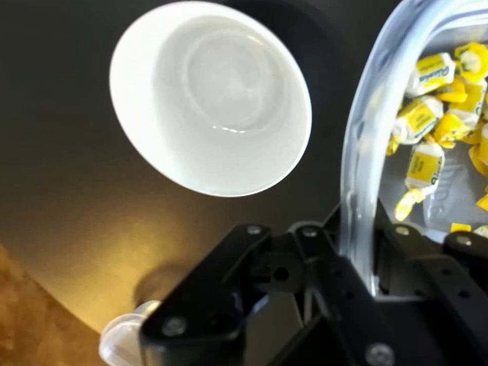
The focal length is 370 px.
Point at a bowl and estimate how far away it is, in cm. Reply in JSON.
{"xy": [237, 168], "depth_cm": 35.1}
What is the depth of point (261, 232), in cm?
12.3
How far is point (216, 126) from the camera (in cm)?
36.1
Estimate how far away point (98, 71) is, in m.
0.379
